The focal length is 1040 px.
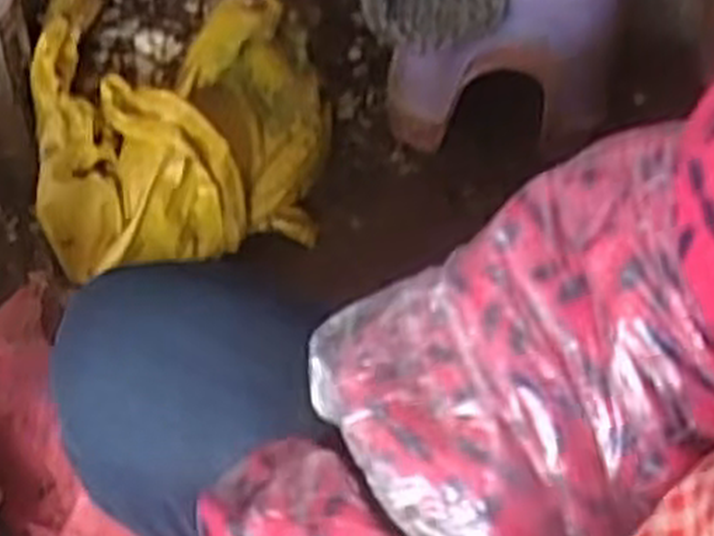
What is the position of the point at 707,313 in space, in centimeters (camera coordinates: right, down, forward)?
(10.3, 1.3, 33.7)

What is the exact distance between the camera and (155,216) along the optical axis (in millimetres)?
983

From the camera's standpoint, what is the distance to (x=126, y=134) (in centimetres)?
97.7

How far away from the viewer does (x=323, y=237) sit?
3.753 ft

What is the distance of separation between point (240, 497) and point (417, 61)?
0.767 m

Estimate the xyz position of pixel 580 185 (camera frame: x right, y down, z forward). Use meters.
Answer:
(0.077, -0.030, 0.386)

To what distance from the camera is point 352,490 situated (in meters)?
0.387

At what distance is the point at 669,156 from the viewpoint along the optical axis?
1.226 ft

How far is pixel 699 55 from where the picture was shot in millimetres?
1340

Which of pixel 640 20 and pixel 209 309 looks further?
pixel 640 20

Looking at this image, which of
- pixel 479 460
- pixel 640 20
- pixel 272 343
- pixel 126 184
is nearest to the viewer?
pixel 479 460

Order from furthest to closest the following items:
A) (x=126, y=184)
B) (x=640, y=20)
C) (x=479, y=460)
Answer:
1. (x=640, y=20)
2. (x=126, y=184)
3. (x=479, y=460)

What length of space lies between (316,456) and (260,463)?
0.025 meters

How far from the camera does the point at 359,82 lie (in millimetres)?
1296

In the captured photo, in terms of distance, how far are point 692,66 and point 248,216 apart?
24.43 inches

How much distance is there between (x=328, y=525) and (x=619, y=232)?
0.464ft

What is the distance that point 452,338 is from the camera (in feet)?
1.282

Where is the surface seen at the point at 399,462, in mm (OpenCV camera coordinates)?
(13, 68, 379)

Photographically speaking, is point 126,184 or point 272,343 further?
point 126,184

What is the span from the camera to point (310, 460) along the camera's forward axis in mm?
394

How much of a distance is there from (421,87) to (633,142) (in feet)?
2.529

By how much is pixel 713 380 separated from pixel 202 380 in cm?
23.6
